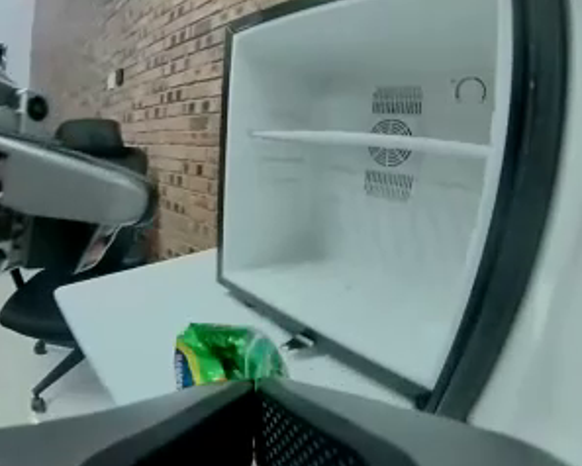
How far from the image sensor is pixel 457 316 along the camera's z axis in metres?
0.268

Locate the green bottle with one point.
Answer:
(220,361)

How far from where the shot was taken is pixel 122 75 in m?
1.404

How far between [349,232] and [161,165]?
104.9 centimetres

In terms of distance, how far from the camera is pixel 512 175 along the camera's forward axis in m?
0.189

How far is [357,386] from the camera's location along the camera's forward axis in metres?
0.352

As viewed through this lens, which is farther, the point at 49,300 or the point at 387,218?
the point at 49,300

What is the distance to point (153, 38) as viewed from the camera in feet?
3.754

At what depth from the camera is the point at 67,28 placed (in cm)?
207.5

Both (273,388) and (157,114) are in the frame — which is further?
(157,114)

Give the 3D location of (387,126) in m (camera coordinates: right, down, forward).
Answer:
(0.166, -0.181, 0.480)

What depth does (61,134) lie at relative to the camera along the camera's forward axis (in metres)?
1.027

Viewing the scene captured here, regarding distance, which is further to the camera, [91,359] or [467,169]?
[467,169]

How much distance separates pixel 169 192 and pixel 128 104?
2.103 ft

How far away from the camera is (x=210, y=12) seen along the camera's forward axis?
891 mm

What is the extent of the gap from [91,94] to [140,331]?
218.4cm

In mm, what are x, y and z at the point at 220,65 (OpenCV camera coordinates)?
(-235, -580, 914)

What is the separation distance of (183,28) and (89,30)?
1.468m
